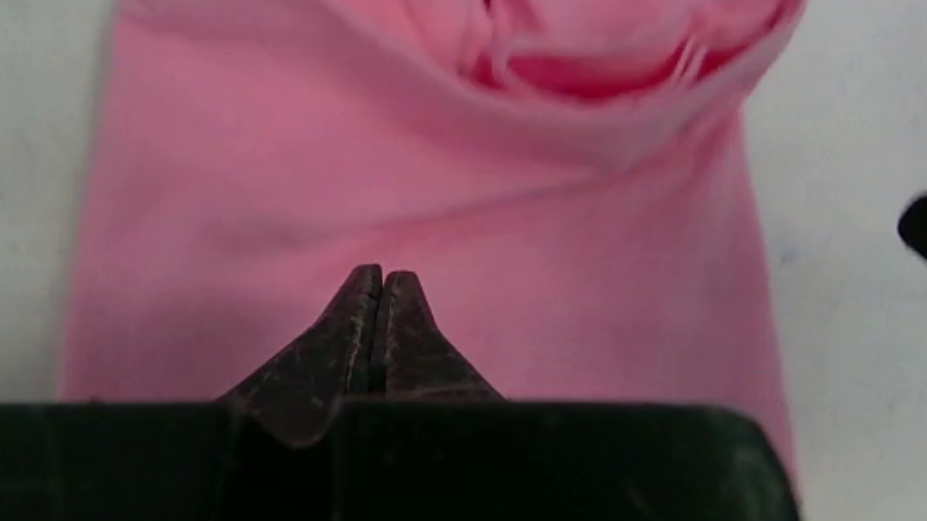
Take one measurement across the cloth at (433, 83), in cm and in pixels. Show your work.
Physical size ≈ 22.3 cm
Endpoints: (113, 56), (738, 110)
Apparent size = sqrt((738 - 113)^2 + (110 - 56)^2) = 627 px
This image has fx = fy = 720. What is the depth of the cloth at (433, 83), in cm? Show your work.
Distance from the camera = focal length * physical size / apparent size = 720 * 22.3 / 627 = 25.6 cm
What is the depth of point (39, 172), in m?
0.200
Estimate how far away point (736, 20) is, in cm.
26.6
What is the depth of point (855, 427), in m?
0.280
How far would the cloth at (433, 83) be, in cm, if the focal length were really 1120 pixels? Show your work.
Distance from the camera = focal length * physical size / apparent size = 1120 * 22.3 / 627 = 39.8 cm
